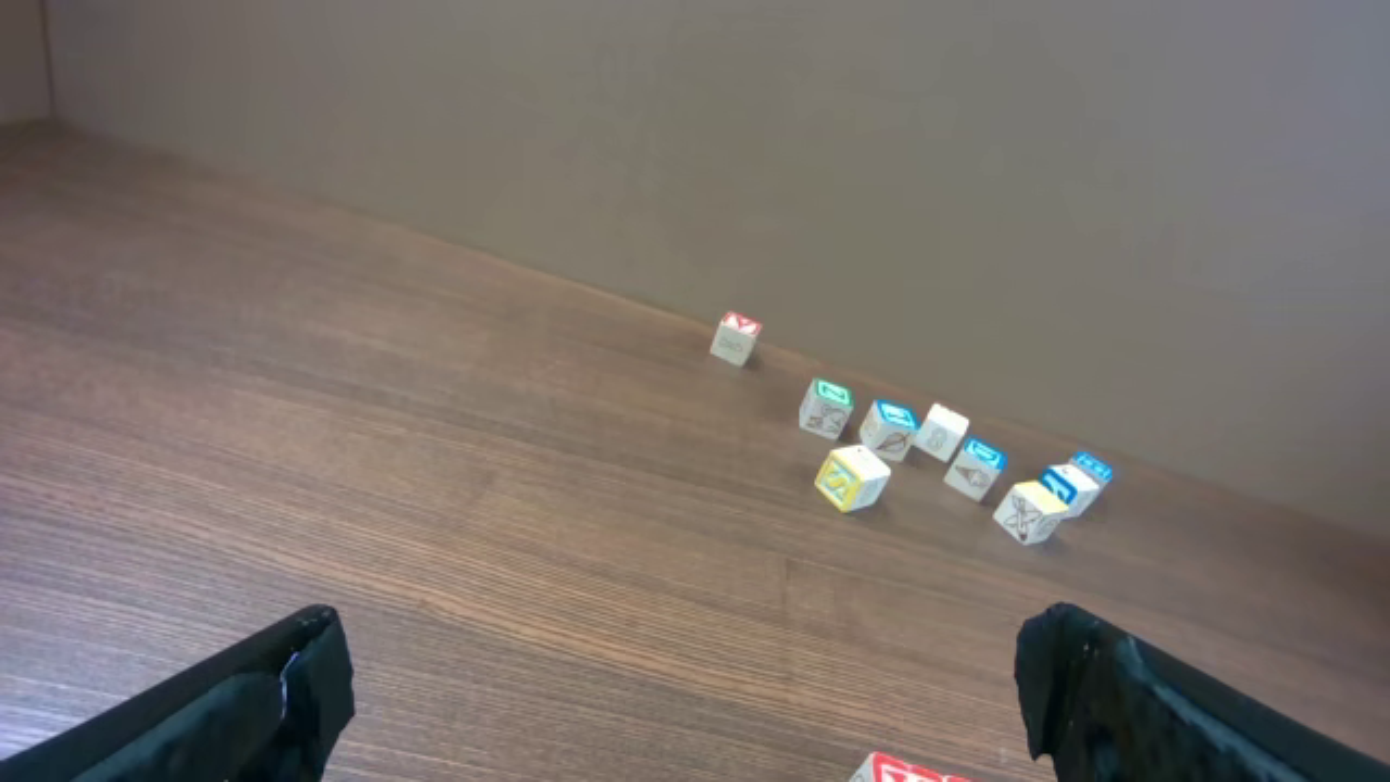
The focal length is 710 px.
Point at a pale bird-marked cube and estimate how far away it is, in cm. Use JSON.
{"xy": [852, 478], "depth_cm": 43.6}
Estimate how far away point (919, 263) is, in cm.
59.3
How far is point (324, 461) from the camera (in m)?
0.338
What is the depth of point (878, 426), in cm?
50.9
